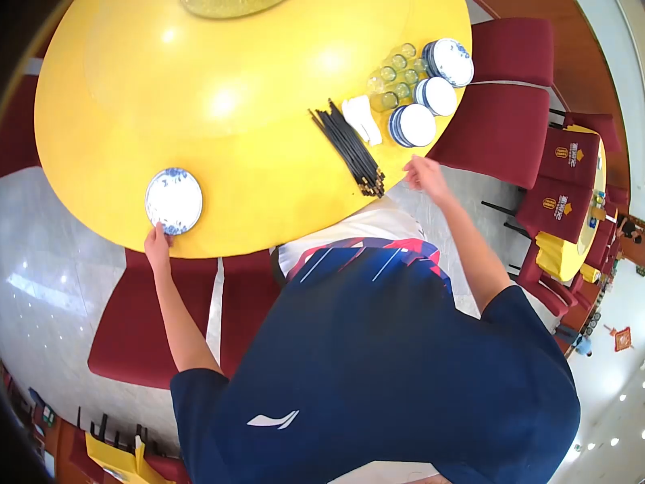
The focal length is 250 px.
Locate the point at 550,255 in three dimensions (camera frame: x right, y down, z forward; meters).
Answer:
(1.926, 0.109, 1.439)

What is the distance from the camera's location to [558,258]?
1310 millimetres

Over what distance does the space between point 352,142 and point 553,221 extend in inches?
62.89

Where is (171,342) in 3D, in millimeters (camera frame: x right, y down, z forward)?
(-308, 193, 397)

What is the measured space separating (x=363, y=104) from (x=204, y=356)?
0.660 meters

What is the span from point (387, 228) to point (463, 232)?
0.190m

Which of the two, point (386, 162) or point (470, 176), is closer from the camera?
point (386, 162)

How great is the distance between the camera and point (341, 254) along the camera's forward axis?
1.373 feet

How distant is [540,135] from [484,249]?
568 mm

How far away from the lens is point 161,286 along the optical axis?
45.1 cm

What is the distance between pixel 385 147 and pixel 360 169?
0.097m

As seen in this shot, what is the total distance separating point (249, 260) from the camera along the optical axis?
2.710 ft

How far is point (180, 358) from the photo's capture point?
381 mm

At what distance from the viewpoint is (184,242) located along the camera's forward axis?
1.902 ft

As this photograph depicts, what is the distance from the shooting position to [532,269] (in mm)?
1681

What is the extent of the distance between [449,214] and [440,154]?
0.376 metres

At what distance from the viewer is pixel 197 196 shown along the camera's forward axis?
537 mm

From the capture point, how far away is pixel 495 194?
1.784 m

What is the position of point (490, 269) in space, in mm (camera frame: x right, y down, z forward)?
(298, 49, 365)
